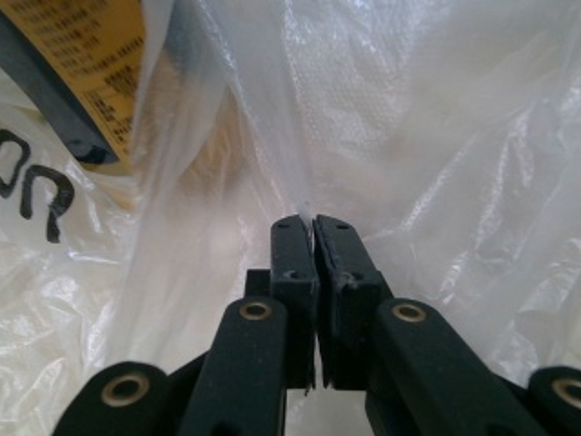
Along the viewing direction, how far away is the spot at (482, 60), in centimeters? 15.4
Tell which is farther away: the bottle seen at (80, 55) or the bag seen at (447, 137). bag
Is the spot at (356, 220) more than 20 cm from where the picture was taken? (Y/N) N.
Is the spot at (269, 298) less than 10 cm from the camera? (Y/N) Y.
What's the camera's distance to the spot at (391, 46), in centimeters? 16.1
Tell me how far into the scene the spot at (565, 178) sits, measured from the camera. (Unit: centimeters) 11.9
